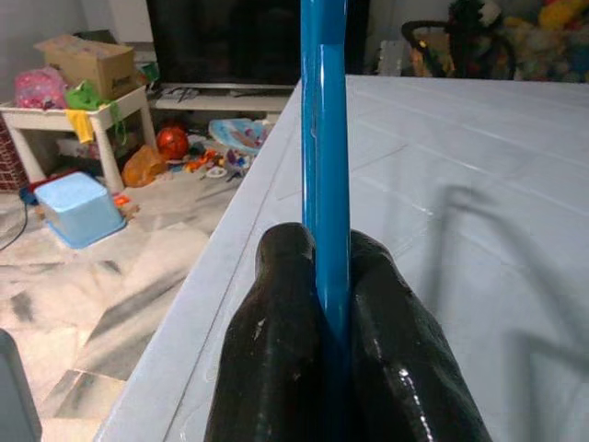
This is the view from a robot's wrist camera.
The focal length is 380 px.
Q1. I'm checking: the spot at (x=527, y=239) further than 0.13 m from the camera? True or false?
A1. true

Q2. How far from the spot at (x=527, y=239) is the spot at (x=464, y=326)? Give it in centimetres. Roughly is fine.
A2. Somewhere around 12 cm.

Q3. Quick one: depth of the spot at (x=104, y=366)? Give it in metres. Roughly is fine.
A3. 1.01 m or so.

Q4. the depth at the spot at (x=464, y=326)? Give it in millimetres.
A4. Its depth is about 207 mm.

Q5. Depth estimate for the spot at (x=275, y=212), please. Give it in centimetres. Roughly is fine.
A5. Estimated at 31 cm.

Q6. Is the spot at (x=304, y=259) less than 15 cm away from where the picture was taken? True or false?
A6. true

